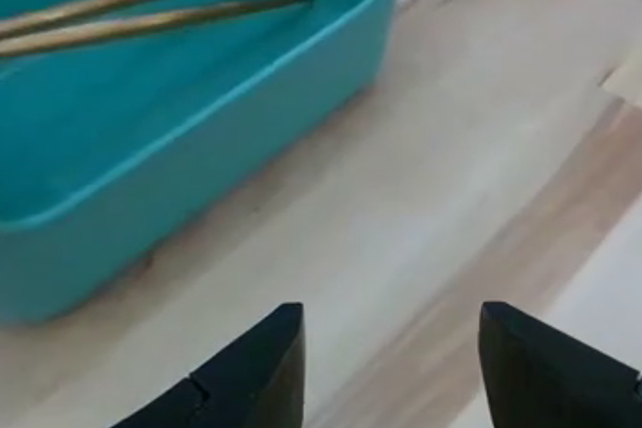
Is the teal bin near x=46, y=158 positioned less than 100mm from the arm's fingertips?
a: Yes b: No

b

